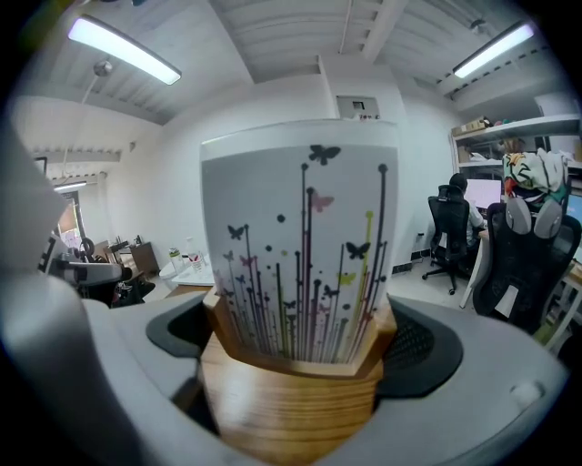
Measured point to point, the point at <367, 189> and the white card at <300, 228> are four centimetres apart.
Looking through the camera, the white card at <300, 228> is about seven centimetres away.
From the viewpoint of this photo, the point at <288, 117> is one hundred thirty-eight centimetres away.
